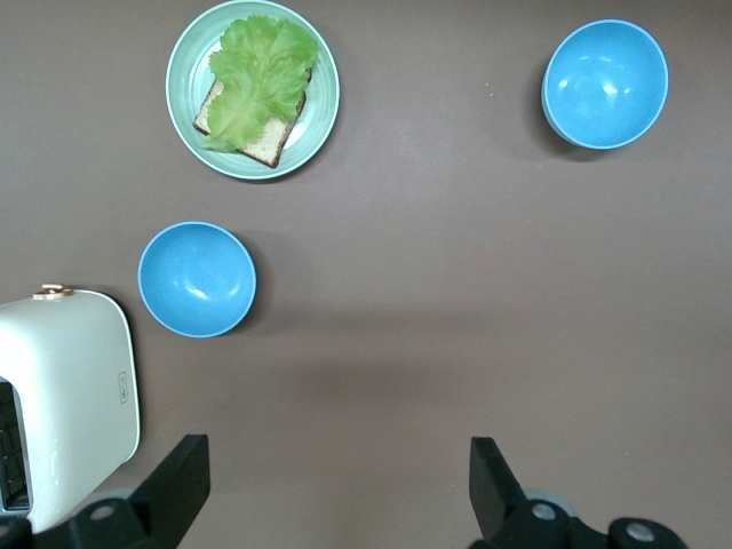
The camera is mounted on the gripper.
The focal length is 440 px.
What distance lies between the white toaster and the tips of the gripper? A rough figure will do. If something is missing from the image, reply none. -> 41 centimetres
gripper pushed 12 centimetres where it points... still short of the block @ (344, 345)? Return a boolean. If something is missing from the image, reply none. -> none
